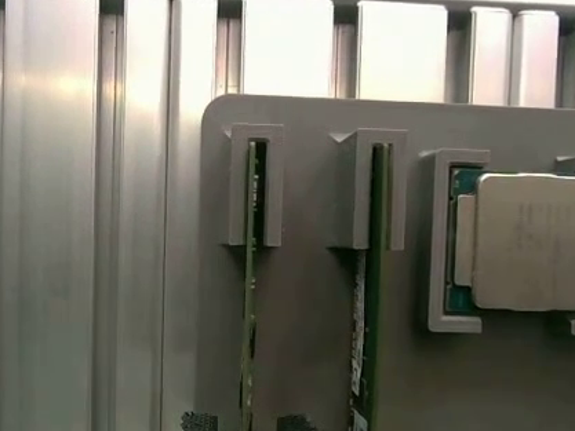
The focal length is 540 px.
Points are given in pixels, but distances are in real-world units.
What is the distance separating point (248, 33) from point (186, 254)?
3.07 inches

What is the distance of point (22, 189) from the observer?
0.577 ft

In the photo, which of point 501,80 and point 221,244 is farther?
point 501,80

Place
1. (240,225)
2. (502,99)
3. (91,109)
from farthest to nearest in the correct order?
1. (502,99)
2. (91,109)
3. (240,225)

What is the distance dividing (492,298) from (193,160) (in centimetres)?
10.6

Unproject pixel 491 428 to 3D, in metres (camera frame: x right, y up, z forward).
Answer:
(0.070, -0.074, 0.189)

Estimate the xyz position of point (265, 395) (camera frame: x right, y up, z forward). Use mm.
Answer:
(-7, -60, 177)

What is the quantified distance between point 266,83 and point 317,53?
2.1 cm

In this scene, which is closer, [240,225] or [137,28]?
[240,225]

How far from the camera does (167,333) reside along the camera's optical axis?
7.13 inches

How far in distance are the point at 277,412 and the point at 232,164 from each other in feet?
0.274

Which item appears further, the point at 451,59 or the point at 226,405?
the point at 451,59

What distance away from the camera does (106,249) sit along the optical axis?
18.1 cm

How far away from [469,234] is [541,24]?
0.276 feet

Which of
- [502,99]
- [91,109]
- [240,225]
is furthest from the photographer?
[502,99]

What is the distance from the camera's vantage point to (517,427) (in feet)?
0.627

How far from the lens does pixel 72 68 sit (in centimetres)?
18.1

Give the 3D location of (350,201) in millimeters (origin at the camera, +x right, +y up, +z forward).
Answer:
(18, 4, 166)

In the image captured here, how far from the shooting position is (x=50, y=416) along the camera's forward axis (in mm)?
173

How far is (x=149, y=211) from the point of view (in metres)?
0.182

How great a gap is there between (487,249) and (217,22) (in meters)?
0.118

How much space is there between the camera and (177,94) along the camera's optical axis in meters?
0.185

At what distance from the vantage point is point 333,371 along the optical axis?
0.181 m
